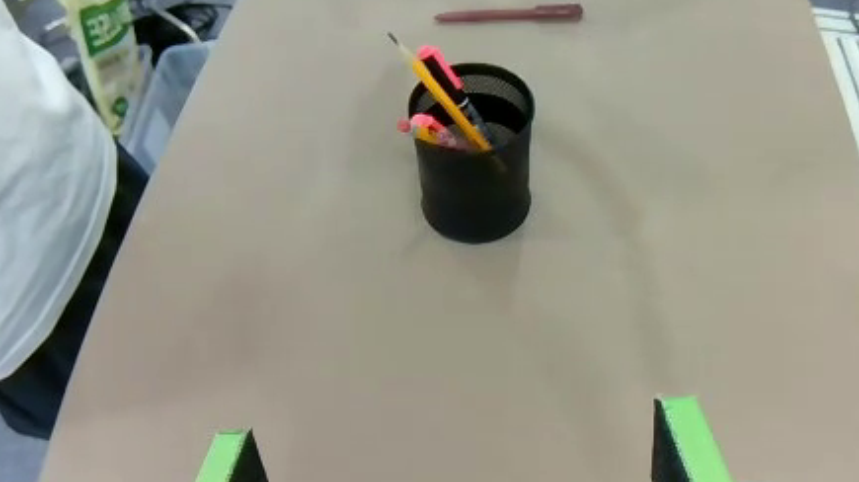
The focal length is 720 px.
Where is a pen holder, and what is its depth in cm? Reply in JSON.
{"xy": [476, 198], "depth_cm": 47.6}
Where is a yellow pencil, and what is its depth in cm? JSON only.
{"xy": [468, 129], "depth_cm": 45.0}
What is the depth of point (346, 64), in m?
0.64
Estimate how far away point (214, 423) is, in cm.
45.1
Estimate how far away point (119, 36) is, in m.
1.81
